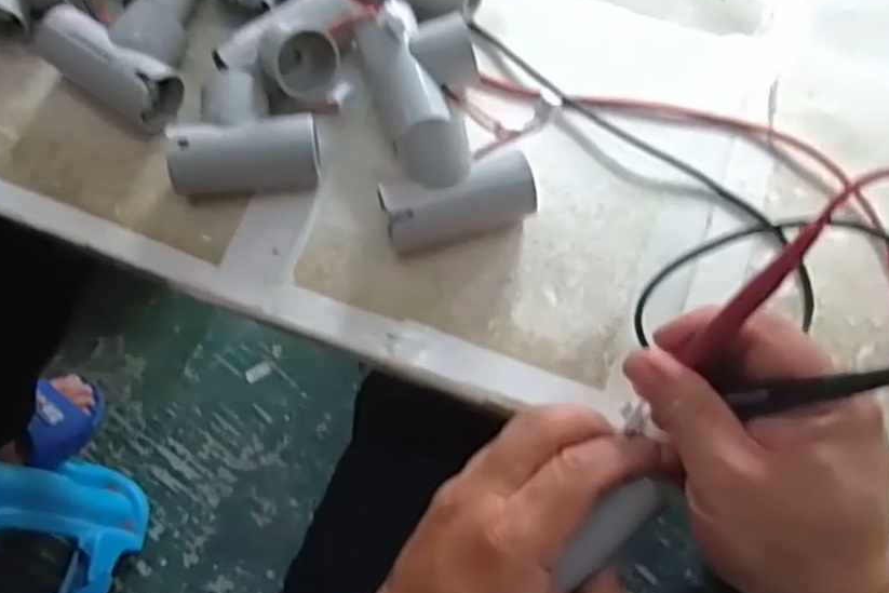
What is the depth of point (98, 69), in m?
0.402
